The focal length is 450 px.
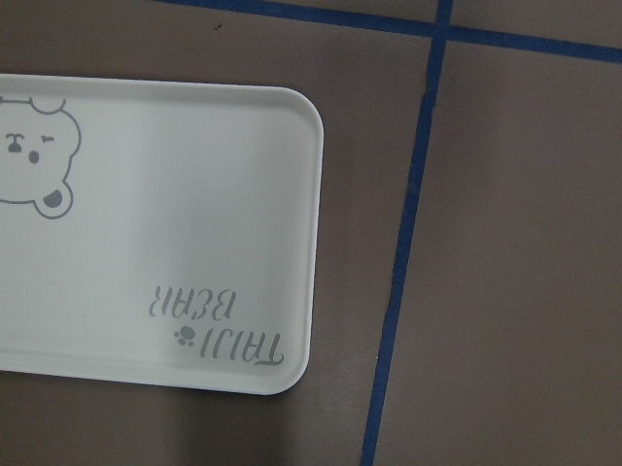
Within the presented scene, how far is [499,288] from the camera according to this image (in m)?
0.328

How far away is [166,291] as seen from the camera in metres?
0.340

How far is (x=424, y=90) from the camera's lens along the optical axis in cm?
32.2

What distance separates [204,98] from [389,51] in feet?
0.451

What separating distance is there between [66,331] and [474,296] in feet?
1.018

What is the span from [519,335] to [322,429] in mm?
163

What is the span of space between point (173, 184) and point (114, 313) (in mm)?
109

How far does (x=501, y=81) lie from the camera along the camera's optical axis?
0.319 meters

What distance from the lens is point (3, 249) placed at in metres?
0.345

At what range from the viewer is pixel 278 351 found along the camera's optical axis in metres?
0.338

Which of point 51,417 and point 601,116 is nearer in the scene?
point 601,116

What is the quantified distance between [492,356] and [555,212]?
0.377ft

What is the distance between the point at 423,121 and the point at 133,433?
1.062 feet

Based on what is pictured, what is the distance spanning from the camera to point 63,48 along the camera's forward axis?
0.334 m

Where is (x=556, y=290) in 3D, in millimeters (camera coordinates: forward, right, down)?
(326, 178, 43)

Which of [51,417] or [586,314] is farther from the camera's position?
[51,417]

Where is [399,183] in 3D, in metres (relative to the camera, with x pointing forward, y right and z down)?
(0.327, 0.064, -0.035)

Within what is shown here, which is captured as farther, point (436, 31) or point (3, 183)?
point (3, 183)

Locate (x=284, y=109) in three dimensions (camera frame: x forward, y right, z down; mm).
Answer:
(325, -20, -89)

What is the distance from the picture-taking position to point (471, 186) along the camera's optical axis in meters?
0.325

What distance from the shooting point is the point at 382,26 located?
1.052ft
